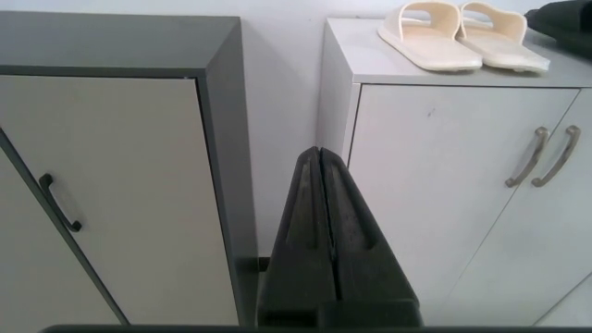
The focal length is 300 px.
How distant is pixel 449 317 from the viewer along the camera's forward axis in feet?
2.342

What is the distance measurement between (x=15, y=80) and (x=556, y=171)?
739 mm

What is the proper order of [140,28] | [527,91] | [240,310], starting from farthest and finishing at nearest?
[240,310], [140,28], [527,91]

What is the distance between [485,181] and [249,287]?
0.611m

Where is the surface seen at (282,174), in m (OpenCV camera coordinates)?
(-0.036, 0.010, 0.811)

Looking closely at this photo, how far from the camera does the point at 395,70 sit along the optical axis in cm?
36.3

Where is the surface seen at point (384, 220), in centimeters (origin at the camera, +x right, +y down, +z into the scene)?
(14.8, 8.4, 49.9)

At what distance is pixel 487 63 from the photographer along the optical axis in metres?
0.388

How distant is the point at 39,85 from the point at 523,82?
60.1 centimetres

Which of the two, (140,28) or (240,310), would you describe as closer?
(140,28)

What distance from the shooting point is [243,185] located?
2.253 ft

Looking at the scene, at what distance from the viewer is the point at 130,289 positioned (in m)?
0.624

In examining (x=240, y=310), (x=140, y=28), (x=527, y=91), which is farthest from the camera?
(x=240, y=310)

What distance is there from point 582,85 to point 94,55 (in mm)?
628

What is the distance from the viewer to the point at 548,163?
430 mm

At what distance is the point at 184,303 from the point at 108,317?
0.625 feet

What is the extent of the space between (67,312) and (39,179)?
398mm

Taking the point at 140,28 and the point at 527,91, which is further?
the point at 140,28

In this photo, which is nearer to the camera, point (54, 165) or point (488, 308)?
point (54, 165)

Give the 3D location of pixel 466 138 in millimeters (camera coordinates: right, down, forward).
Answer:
(231, -44, 402)

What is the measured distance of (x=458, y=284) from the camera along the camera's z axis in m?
0.621

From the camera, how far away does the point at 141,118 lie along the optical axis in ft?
1.291

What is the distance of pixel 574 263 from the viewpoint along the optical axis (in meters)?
0.588
